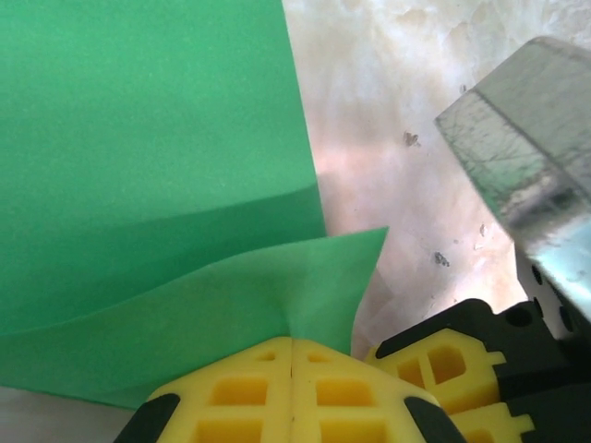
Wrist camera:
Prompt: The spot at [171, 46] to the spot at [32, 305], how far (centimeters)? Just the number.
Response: 5.8

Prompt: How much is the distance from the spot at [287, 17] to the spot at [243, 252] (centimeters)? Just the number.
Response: 6.5

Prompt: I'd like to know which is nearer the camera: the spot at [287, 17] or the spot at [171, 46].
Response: spot at [171, 46]

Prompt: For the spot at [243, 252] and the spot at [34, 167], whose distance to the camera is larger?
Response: spot at [243, 252]

